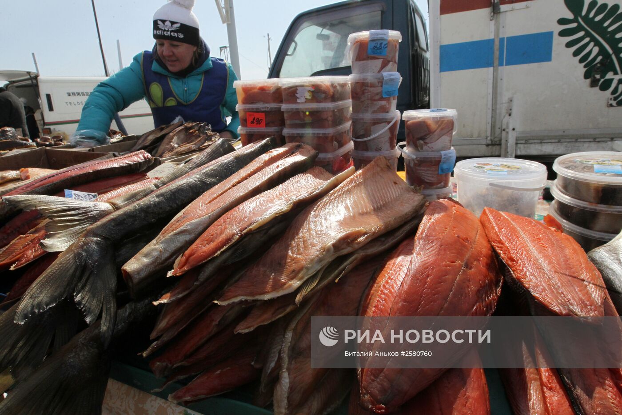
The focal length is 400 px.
the plastic bucket with lid near (499, 184) actual length: 0.164 m
farther one between the plastic bucket with lid near (499, 184) and the teal jacket near (135, 91): the teal jacket
